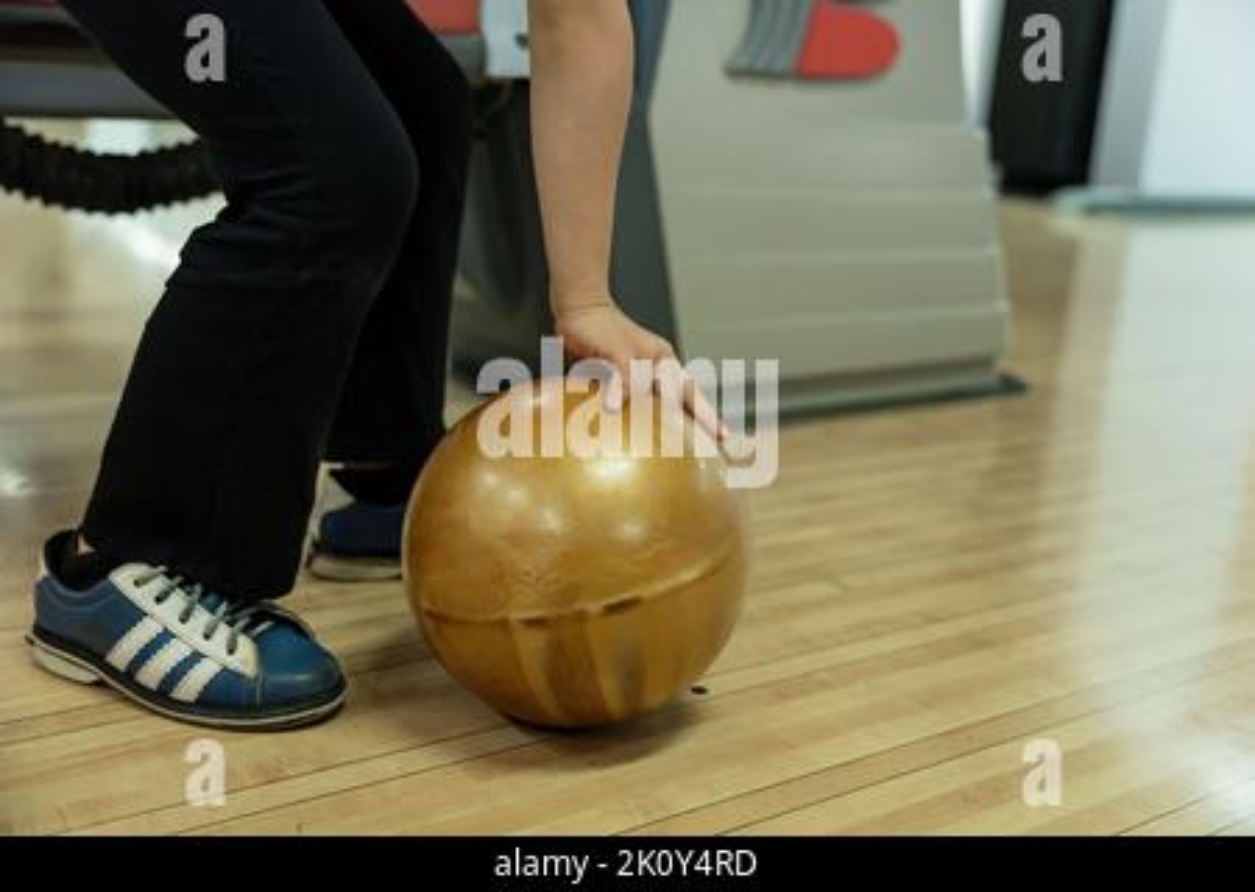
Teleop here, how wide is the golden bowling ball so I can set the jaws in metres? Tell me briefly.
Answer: About 0.22 m across.
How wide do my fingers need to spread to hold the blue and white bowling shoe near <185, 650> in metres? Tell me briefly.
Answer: roughly 0.09 m
